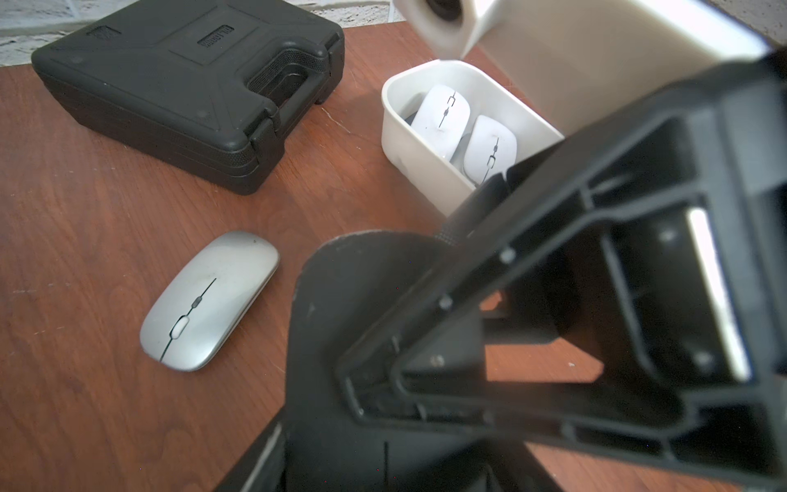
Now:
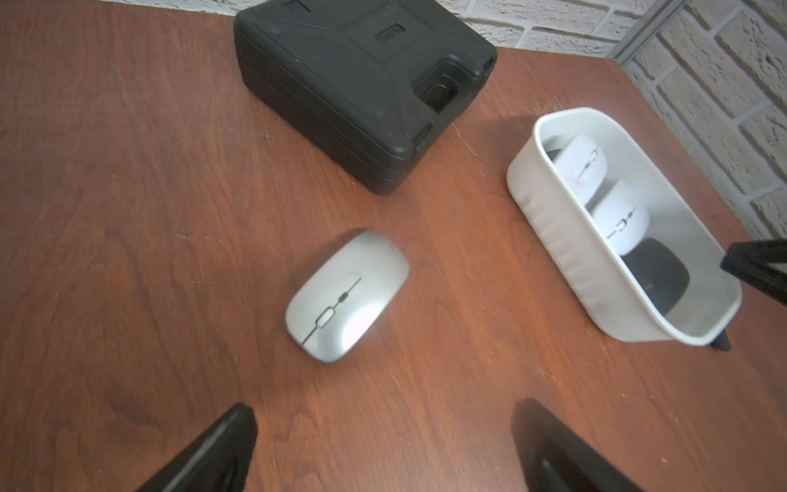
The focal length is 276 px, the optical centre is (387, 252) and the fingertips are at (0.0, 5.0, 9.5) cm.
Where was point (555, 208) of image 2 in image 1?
[419, 161]
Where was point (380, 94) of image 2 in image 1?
[205, 95]
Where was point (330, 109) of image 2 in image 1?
[154, 123]
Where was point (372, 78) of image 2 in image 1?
[195, 83]
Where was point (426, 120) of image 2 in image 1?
[259, 109]
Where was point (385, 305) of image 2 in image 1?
[253, 298]
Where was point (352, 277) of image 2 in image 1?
[206, 281]
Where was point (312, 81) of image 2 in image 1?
[126, 101]
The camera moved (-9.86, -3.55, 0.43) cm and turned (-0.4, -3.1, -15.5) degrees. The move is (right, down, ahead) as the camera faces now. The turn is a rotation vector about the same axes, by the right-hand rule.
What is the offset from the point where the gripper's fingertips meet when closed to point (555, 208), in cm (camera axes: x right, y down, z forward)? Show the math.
Same point in image 1: (419, 161)
Lens distortion: small
Without the rotation = (419, 161) rotated by (0.4, 3.1, 15.5) degrees = (458, 172)
Parallax in x = 458 - 555 = -97 px
Pixels from centre = 458 - 387 = 71 px
Depth = (focal length · move right - pixels from centre · move ahead) / parallax = (276 · (-9.86) - 71 · 0.43) / (-97) = (-2721.36 - 30.53) / (-97) = -2751.89 / (-97) = 28.4 cm
Right of the camera ≈ 17.2 cm
Down from the camera ≈ -4.2 cm
From the fingertips = (right, down, depth) - fingertips = (17.2, -4.2, 28.4) - (0.0, 5.0, 9.5) = (17.2, -9.2, 18.9) cm
Between the fingers? no
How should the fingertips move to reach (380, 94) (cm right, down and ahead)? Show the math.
Same point in image 1: (205, 95)
Lens distortion: small
Without the rotation = (205, 95) rotated by (0.4, 3.1, 15.5) degrees = (272, 57)
Parallax in x = 272 - 380 = -108 px
Pixels from centre = 272 - 387 = -115 px
Depth = (focal length · move right - pixels from centre · move ahead) / parallax = (276 · (-9.86) - (-115) · 0.43) / (-108) = (-2721.36 - (-49.45)) / (-108) = -2671.91 / (-108) = 24.7 cm
Right of the camera ≈ -0.7 cm
Down from the camera ≈ -13.3 cm
From the fingertips = (right, down, depth) - fingertips = (-0.7, -13.3, 24.7) - (0.0, 5.0, 9.5) = (-0.7, -18.3, 15.2) cm
Between the fingers? no
